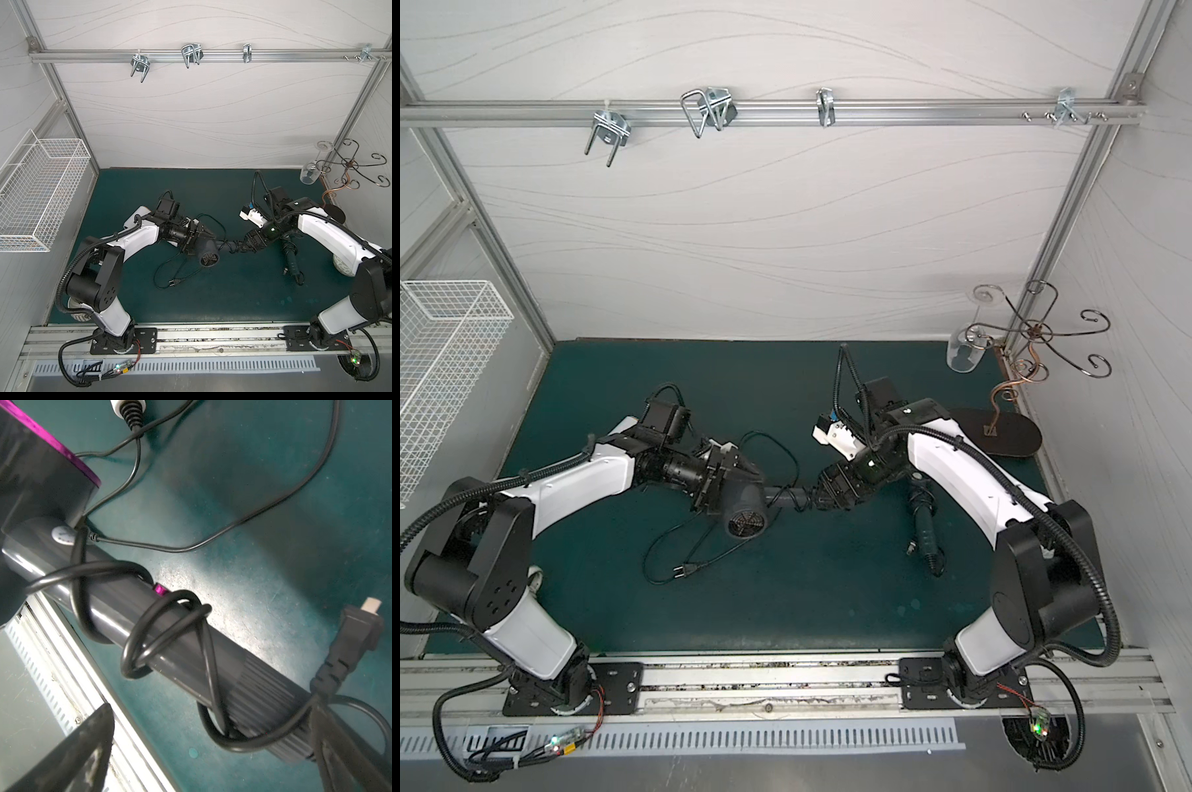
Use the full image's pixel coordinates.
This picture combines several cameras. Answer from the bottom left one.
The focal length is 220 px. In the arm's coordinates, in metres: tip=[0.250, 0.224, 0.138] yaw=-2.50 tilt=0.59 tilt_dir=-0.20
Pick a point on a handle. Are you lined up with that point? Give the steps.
Handle: pixel (227, 671)
Spot straight below the gripper: (215, 709)
Offset right in the image ≈ 0.004 m
Offset up in the image ≈ 0.015 m
Image right, in the arm's axes = (cos(yaw), sin(yaw)) = (cos(-2.50), sin(-2.50)) = (-0.801, -0.598)
Image up, in the arm's axes = (-sin(yaw), cos(yaw)) = (0.598, -0.801)
Move = offset right × image right + offset up × image up = 0.004 × (-0.801, -0.598) + 0.015 × (0.598, -0.801) = (0.006, -0.014) m
Goal = tip + move = (0.250, 0.224) + (0.006, -0.014) = (0.256, 0.210) m
Length of the move = √(0.006² + (-0.014)²) = 0.015 m
Lined up (within 0.02 m)? 0.015 < 0.02, so yes
